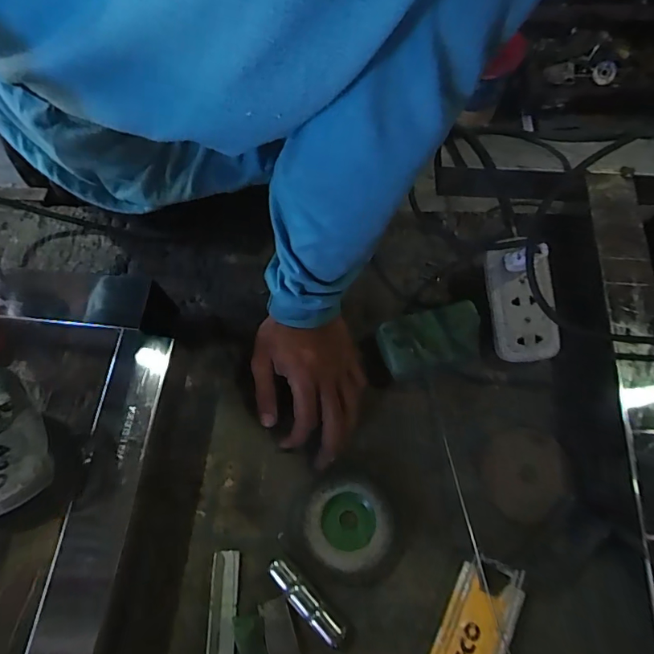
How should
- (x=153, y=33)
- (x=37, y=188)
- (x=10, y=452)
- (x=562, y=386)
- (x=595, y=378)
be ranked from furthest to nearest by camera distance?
(x=37, y=188) → (x=562, y=386) → (x=595, y=378) → (x=10, y=452) → (x=153, y=33)

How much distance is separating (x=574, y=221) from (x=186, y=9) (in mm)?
407

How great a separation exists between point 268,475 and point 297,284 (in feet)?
0.595

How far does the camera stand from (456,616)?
14.30 inches

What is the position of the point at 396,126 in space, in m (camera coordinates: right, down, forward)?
(0.039, -0.113, 0.258)

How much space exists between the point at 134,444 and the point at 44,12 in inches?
11.60

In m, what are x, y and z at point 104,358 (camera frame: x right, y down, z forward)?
(-0.234, 0.033, 0.483)

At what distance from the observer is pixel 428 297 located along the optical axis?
51.0cm

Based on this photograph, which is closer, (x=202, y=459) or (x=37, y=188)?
(x=202, y=459)

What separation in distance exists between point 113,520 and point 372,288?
1.029 feet

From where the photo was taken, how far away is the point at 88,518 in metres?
0.357

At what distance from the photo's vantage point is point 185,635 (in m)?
0.390

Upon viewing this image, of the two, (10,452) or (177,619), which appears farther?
(177,619)

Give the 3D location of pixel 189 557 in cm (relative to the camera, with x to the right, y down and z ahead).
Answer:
(-12.3, 20.6, 41.1)

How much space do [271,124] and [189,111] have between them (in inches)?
1.83

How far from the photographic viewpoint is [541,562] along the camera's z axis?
37.9 cm

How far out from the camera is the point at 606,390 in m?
0.402

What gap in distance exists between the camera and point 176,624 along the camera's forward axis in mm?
393

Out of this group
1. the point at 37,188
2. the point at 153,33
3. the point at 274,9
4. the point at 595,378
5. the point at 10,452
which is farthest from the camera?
the point at 37,188

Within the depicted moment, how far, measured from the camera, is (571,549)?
0.379 m

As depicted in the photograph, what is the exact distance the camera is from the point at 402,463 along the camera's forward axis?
43.2 centimetres

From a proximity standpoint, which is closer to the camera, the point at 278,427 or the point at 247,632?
the point at 247,632

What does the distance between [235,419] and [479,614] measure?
266mm
